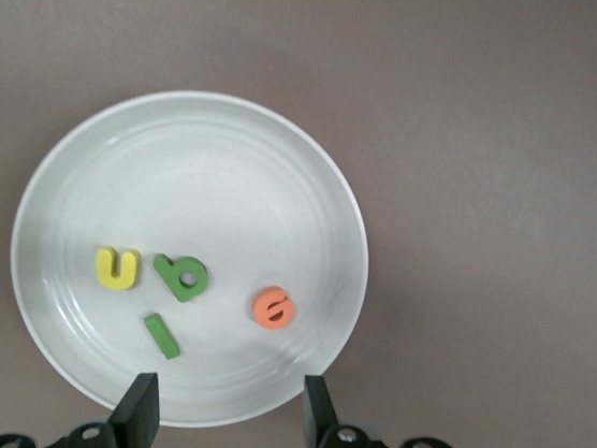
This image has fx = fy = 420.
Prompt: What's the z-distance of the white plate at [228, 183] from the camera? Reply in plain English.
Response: Somewhere near 24.2 cm.

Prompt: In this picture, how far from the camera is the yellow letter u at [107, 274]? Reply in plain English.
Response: Roughly 24.4 cm from the viewpoint.

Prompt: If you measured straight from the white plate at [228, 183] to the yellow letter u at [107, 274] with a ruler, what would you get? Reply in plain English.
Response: Roughly 8.9 cm.

